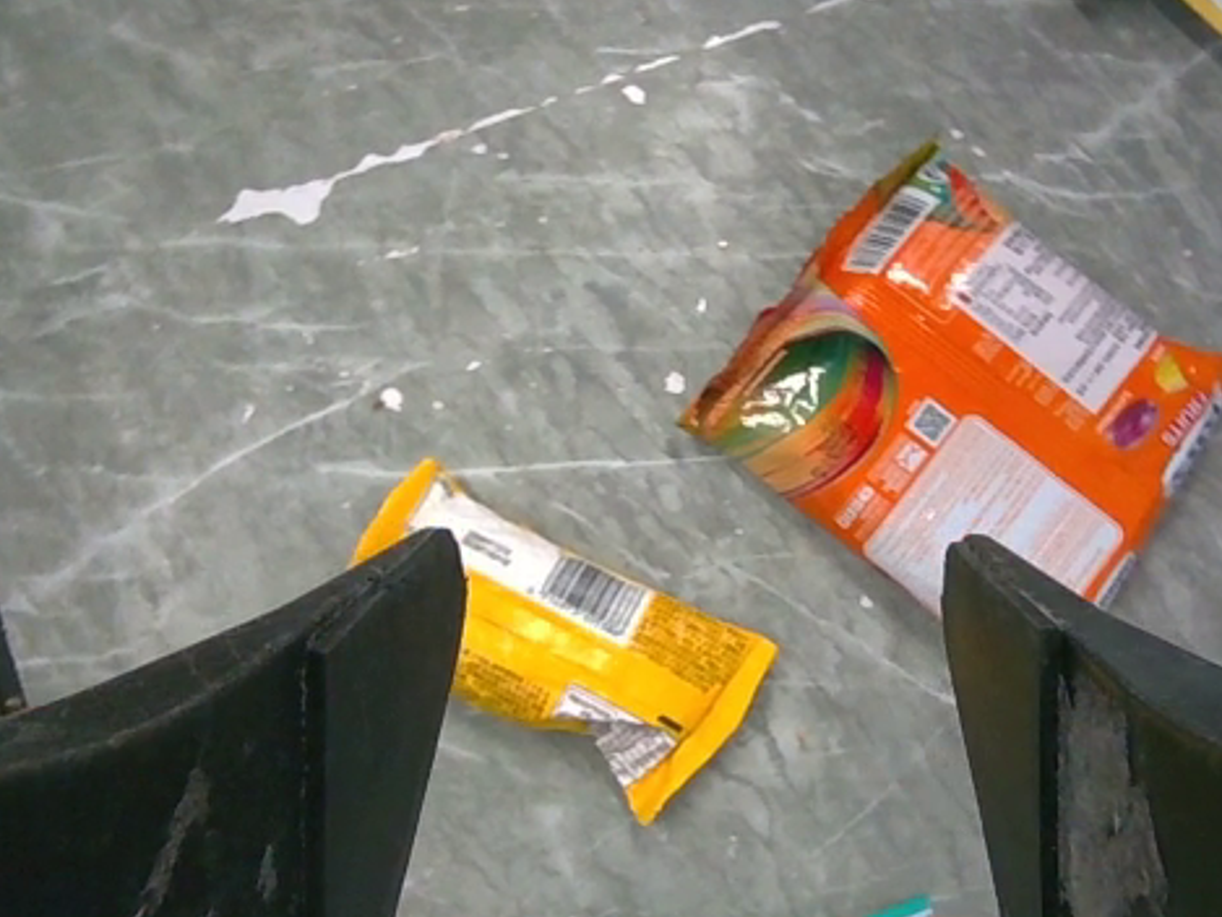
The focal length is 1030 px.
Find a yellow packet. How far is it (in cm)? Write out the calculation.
Pixel: (574, 644)
Edges: (505, 716), (588, 562)
Size in pixels = √((588 − 505)² + (716 − 562)²) = 175 px
Actual size ≈ 5.1 cm
Depth = focal length × actual size ÷ size in pixels = 1030 × 5.1 ÷ 175 = 30.0 cm
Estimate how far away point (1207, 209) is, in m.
0.39
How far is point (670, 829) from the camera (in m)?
0.32
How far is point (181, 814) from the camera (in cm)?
7.1
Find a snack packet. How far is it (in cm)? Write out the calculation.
Pixel: (944, 384)
Edges: (798, 279), (1148, 533)
Size in pixels = √((1148 − 798)² + (533 − 279)²) = 432 px
Actual size ≈ 13.9 cm
Depth = focal length × actual size ÷ size in pixels = 1030 × 13.9 ÷ 432 = 33.1 cm
